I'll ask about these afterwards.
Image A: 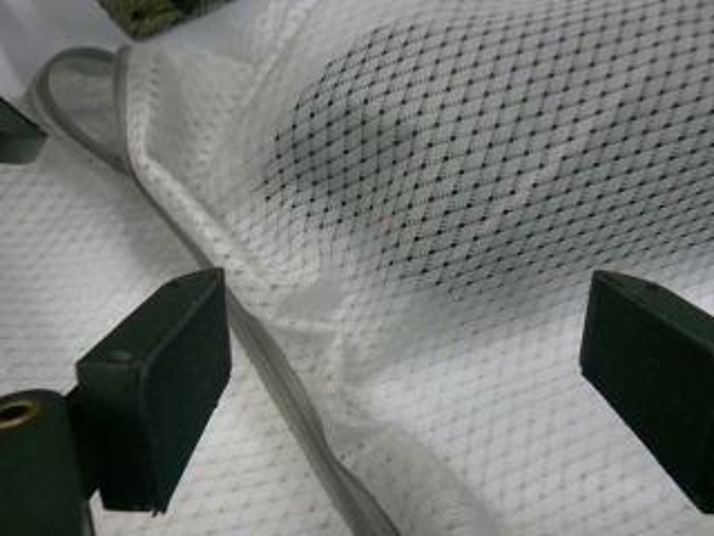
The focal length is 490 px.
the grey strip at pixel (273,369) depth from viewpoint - 7.0 inches
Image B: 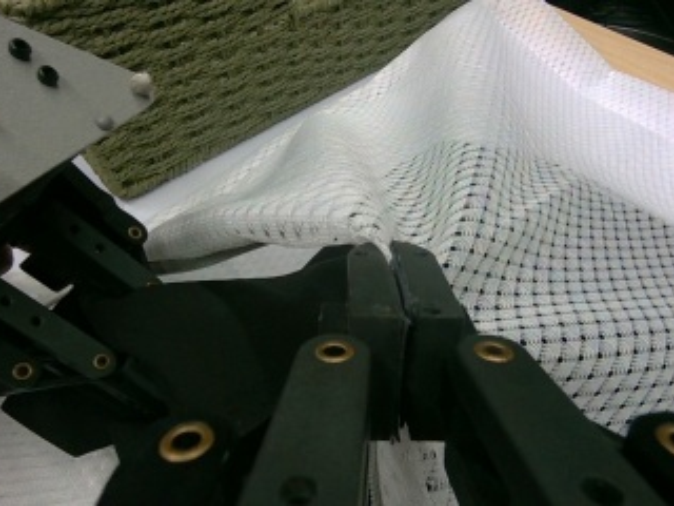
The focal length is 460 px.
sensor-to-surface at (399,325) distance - 3.1 inches
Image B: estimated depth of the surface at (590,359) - 5.5 inches
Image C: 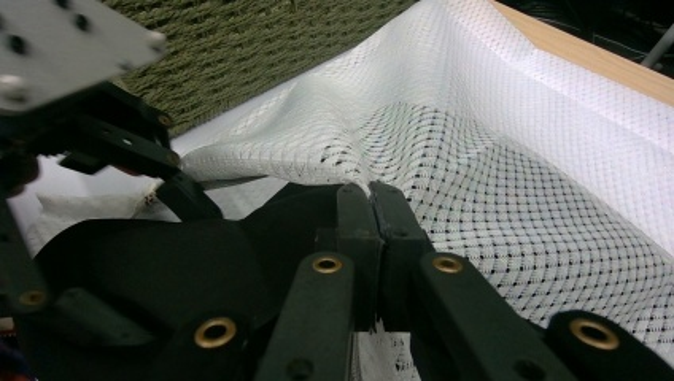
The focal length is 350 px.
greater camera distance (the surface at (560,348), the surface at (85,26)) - the surface at (85,26)
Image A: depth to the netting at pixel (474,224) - 6.9 inches
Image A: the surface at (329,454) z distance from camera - 6.4 inches
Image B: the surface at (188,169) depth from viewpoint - 12.2 inches
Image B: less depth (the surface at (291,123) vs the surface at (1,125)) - the surface at (1,125)
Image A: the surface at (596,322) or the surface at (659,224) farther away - the surface at (659,224)
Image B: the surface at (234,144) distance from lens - 12.7 inches
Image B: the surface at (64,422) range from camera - 6.5 inches
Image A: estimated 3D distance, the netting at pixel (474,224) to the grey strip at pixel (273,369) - 3.6 inches
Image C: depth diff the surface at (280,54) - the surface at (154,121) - 4.8 inches
